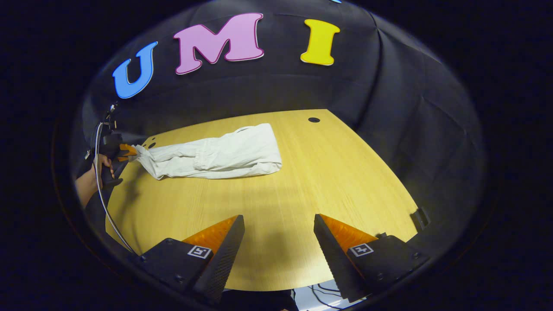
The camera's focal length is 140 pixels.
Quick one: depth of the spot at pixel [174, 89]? about 41.7 centimeters
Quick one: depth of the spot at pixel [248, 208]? about 29.1 centimeters
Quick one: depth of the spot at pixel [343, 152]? about 42.1 centimeters
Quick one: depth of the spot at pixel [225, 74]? about 44.4 centimeters
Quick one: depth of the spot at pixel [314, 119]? about 60.4 centimeters
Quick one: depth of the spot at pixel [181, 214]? about 26.7 centimeters
